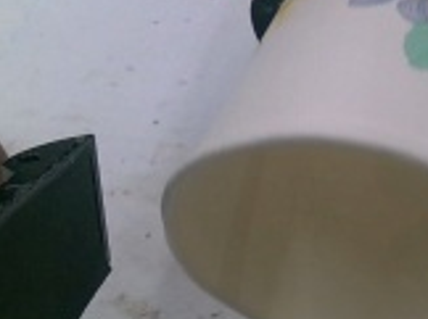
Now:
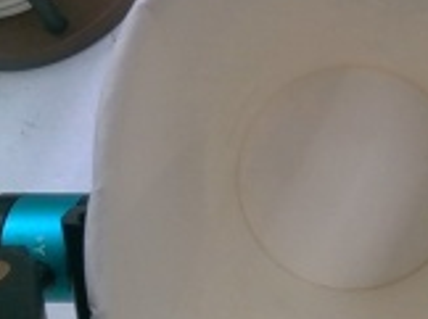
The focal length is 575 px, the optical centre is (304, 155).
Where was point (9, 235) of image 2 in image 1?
on the gripper
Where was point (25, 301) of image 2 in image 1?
on the gripper
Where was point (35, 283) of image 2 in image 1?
on the gripper
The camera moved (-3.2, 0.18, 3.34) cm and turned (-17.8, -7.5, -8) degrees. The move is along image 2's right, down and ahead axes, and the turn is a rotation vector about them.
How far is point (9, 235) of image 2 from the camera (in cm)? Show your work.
In image 1: it moves with the camera, so can't triangulate
Estimated depth ≈ 8.0 cm
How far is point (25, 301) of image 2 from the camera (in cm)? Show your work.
In image 1: it moves with the camera, so can't triangulate
Estimated depth ≈ 6.4 cm
